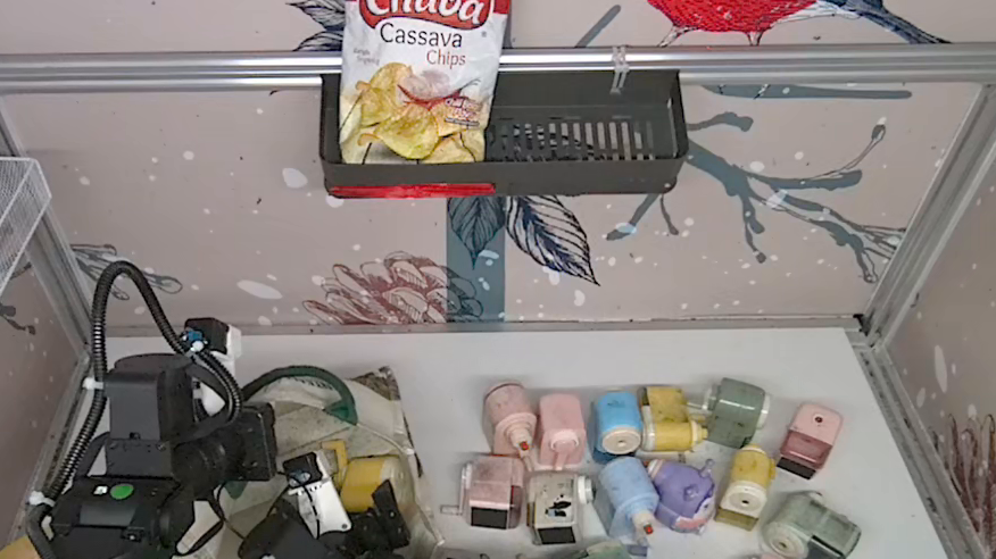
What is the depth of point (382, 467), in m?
1.00
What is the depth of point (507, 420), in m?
1.03
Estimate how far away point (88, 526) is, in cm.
55.6
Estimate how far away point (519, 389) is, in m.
1.06
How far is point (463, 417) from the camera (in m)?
1.14
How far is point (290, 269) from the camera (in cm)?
120.9
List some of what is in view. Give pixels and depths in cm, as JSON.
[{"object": "pink square pencil sharpener", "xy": [808, 436], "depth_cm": 103.4}]
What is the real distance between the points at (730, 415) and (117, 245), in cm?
86.8
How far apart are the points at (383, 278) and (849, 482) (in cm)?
69.2
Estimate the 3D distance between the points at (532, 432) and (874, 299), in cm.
60.1
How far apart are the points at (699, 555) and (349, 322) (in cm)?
61.6
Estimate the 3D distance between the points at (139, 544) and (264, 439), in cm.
19.2
